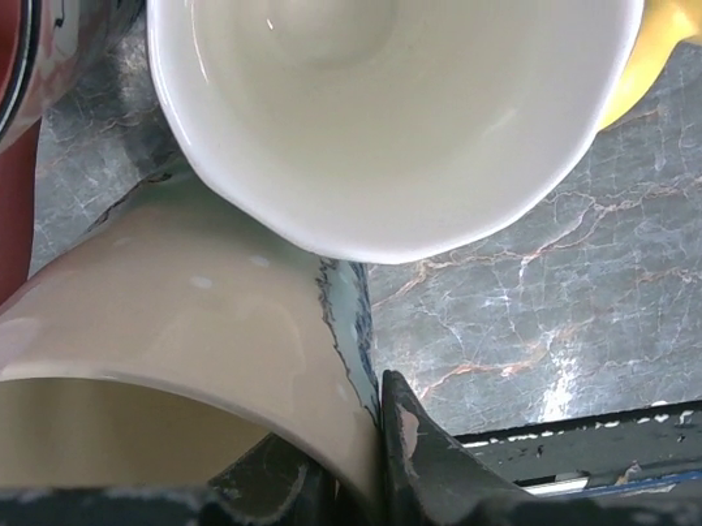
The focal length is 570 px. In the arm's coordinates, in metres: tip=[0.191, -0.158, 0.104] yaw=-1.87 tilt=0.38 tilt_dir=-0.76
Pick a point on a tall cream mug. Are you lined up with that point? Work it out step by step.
Tall cream mug: pixel (340, 74)
Spot straight below the gripper: (319, 237)
Offset right in the image: about 0.007 m
Offset up in the image: about 0.064 m
Image right, in the arm's axes = (cos(yaw), sin(yaw)) = (cos(-1.87), sin(-1.87)) = (-0.295, -0.956)
Image up, in the arm's axes = (-sin(yaw), cos(yaw)) = (0.956, -0.295)
Move = offset right * image right + offset up * image up = 0.007 * (-0.295, -0.956) + 0.064 * (0.956, -0.295) = (0.059, -0.026) m
Target = tip + move = (0.191, -0.158) + (0.059, -0.026) = (0.250, -0.184) m
Length of the move = sqrt(0.059^2 + (-0.026)^2) = 0.064 m
Lined up (within 0.02 m)? 0.064 >= 0.02, so no
